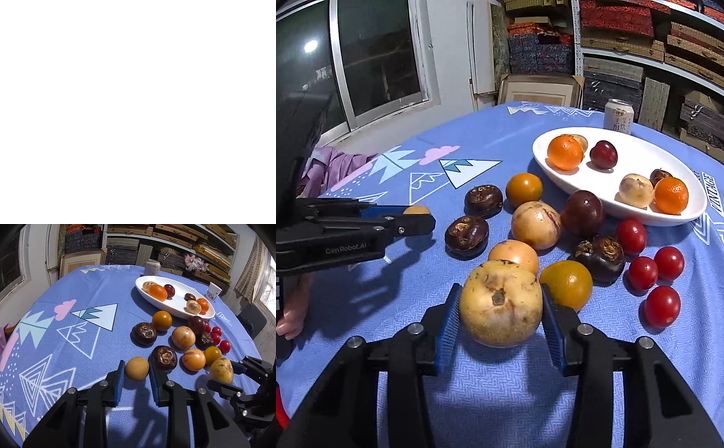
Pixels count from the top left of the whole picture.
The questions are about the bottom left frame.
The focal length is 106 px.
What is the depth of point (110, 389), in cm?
7.6
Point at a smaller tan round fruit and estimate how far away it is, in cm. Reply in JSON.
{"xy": [136, 368], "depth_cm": 10.6}
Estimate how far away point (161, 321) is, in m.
0.181
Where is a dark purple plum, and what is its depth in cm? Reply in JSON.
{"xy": [196, 325], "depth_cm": 17.5}
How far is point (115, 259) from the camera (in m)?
1.066
